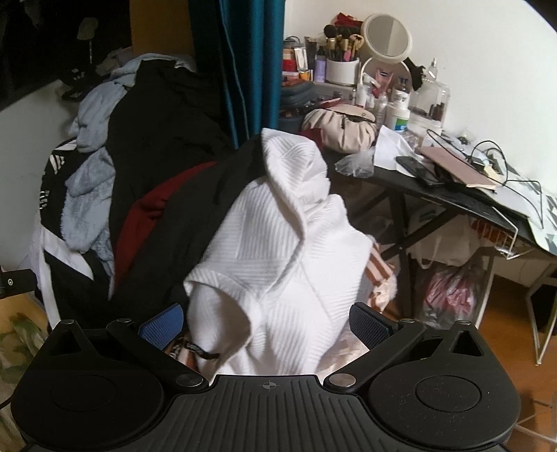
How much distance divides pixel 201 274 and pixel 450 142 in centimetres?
105.4

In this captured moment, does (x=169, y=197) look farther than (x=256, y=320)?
Yes

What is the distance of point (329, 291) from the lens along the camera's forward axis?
34.7 cm

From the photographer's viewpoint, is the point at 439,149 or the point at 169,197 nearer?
the point at 169,197

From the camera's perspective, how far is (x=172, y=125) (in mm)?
374

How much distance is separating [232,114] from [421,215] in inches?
38.76

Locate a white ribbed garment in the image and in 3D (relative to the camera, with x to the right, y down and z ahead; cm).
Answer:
(279,236), at (1.6, -0.7, 31.1)

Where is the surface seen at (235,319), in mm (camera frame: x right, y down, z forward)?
(-36, 89, 293)

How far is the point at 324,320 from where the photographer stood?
0.33m

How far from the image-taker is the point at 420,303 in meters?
1.02

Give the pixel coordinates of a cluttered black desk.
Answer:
(453, 195)

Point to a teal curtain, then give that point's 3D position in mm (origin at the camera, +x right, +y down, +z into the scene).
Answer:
(244, 70), at (-38, -305, 383)

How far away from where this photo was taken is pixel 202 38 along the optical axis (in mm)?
351

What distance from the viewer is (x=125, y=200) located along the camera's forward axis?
13.82 inches

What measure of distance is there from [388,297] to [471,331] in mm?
598

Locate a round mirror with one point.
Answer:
(386, 35)

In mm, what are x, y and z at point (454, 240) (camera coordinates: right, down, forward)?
(802, -12, 893)

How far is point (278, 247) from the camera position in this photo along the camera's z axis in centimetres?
30.7

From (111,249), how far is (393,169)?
2.338 ft

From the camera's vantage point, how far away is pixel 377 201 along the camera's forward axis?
1215 millimetres

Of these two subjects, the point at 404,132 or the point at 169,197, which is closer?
the point at 169,197
